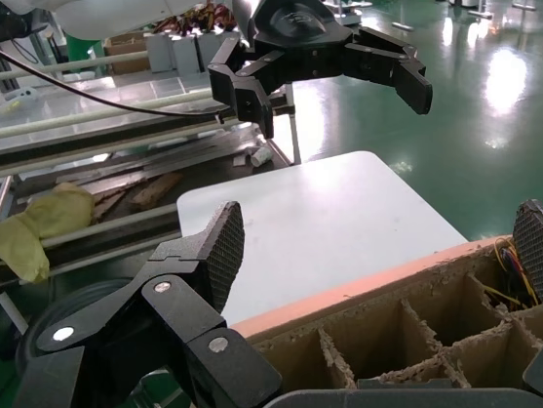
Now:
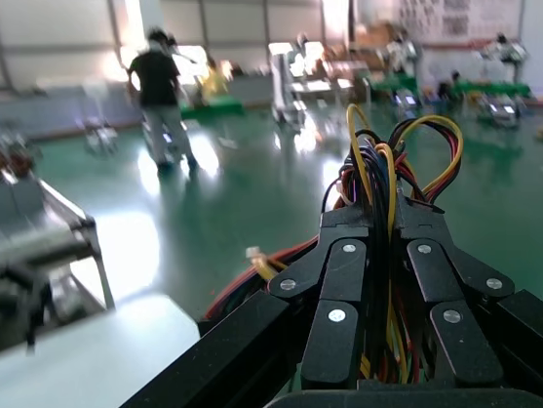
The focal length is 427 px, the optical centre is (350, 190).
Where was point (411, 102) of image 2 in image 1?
out of view
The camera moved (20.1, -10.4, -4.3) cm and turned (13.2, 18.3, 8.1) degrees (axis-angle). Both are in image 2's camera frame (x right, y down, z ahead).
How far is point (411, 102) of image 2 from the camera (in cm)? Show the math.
Same point in image 1: out of view, so can't triangulate
Estimated depth ≈ 532.5 cm
